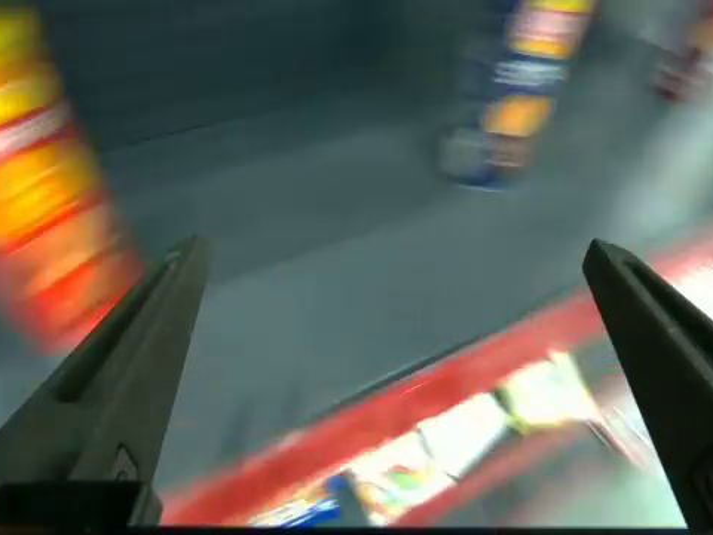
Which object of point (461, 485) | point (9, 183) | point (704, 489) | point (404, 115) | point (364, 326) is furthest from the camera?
point (461, 485)

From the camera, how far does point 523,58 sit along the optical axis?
1.296 ft

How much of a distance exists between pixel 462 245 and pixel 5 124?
12.96 inches

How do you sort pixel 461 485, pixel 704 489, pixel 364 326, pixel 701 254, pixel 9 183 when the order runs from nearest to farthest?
1. pixel 704 489
2. pixel 9 183
3. pixel 364 326
4. pixel 701 254
5. pixel 461 485

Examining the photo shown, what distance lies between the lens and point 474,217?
45.3 centimetres

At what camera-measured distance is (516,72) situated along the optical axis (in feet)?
1.32

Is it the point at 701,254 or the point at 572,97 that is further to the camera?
the point at 572,97

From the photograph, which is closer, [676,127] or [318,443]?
[318,443]

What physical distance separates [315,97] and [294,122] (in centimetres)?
3.3

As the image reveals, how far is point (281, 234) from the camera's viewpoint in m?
0.43

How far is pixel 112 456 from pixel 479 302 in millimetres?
335

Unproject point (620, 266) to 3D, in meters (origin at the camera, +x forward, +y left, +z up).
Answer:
(0.112, -0.061, 0.000)

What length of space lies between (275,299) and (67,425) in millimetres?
312

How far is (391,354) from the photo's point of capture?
1.146 feet

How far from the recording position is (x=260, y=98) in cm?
47.4

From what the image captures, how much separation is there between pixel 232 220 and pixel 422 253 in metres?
0.17

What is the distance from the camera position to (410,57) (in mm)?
525

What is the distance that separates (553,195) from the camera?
477mm

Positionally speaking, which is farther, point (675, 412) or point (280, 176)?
point (280, 176)

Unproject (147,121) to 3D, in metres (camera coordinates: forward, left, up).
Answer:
(0.433, 0.184, 0.129)

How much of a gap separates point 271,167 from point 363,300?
7.76 inches

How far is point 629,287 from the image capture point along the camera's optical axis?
107 millimetres

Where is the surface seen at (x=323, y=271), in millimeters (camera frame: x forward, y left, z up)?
(405, 27, -4)
